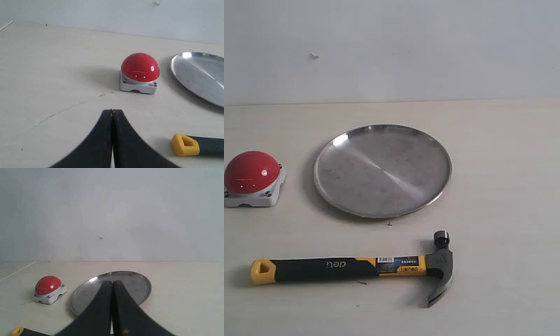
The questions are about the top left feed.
Q1. How far must you still advance to be level with the red button at pixel (140, 67) (m)? No need to be exact. Tell me briefly.
A1. Close to 0.26 m.

Q2. To grab the red button at pixel (140, 67), do I steer left or right? Tell me briefly.
A2. Hmm, right.

